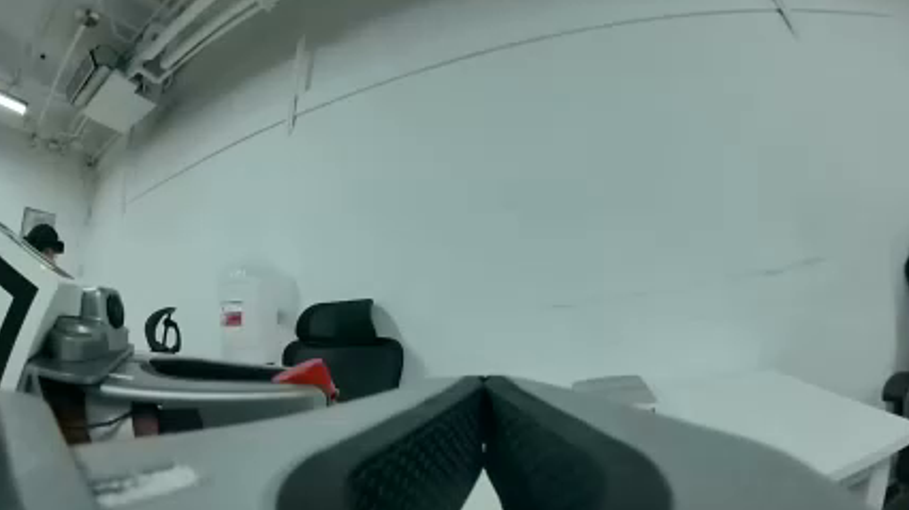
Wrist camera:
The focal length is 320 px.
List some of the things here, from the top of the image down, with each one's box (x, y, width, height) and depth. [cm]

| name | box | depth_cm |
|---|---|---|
| white plastic container | [218, 265, 74, 100] | 107.0 |
| black office chair | [282, 299, 121, 102] | 105.8 |
| red object | [273, 358, 64, 43] | 14.1 |

